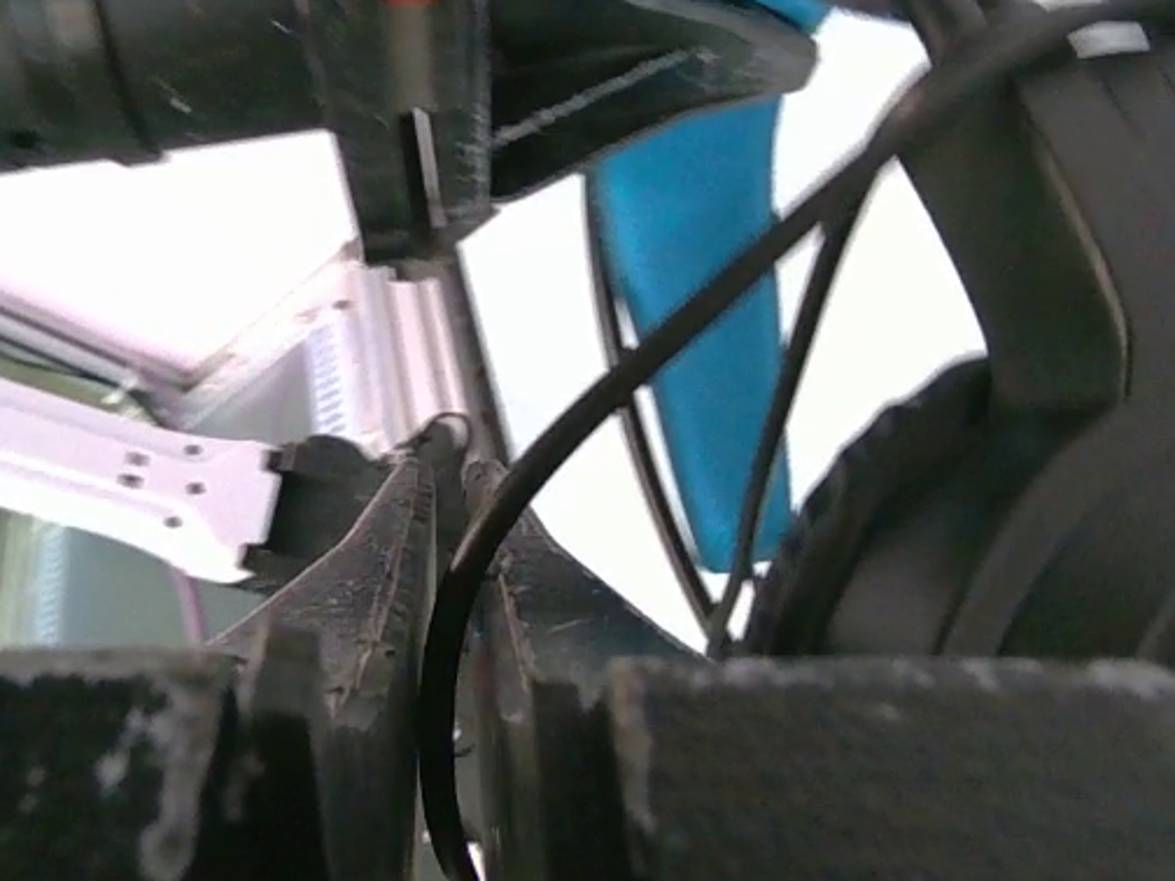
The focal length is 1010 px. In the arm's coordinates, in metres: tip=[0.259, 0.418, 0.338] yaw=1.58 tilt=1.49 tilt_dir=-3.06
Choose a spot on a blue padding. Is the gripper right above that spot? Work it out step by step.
Blue padding: at (686, 185)
Where the gripper would land: (1048, 785)
Error right in the image ~ 0.021 m, after correcting for the viewing angle (in raw pixels, the point is left of the landing spot)
Error up in the image ~ 0.087 m
Image right, in the arm's axes = (cos(yaw), sin(yaw)) = (cos(1.58), sin(1.58)) = (-0.009, 1.000)
Image up, in the arm's axes = (-sin(yaw), cos(yaw)) = (-1.000, -0.009)
Move = error right * image right + error up * image up = 0.021 * (-0.009, 1.000) + 0.087 * (-1.000, -0.009) = (-0.087, 0.020) m
Target = tip + move = (0.259, 0.418) + (-0.087, 0.020) = (0.172, 0.438) m
Distance to move = sqrt((-0.087)**2 + 0.020**2) = 0.089 m
Lined up (within 0.02 m)? 0.089 >= 0.02, so no
